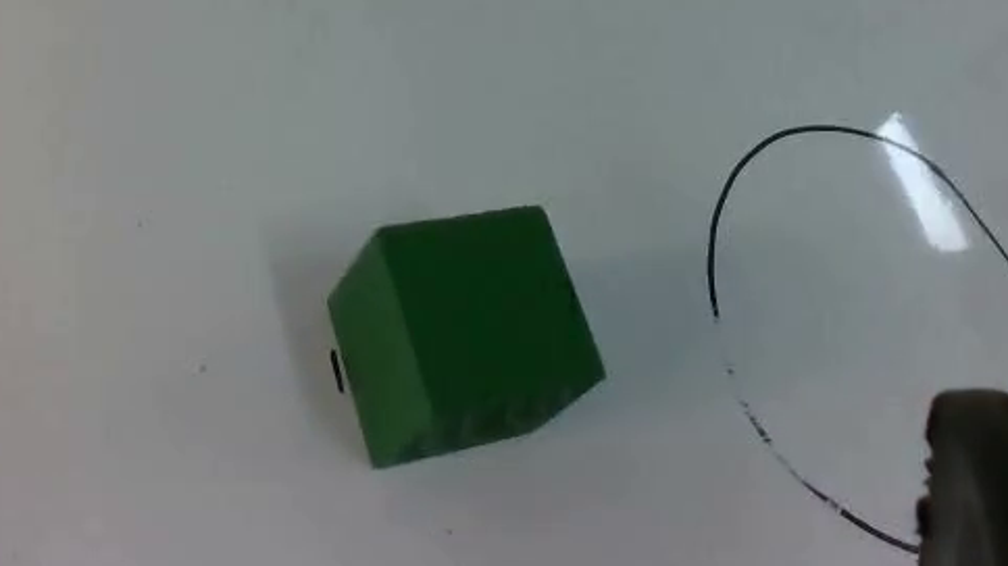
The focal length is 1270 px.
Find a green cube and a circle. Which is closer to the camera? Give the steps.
Green cube: pixel (465, 329), depth ≈ 31.1 cm
Circle: pixel (875, 329), depth ≈ 43.1 cm
Comparison: 31.1 < 43.1
Closer: green cube
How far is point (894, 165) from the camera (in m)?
0.476
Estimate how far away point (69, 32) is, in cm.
37.8
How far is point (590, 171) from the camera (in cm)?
42.1
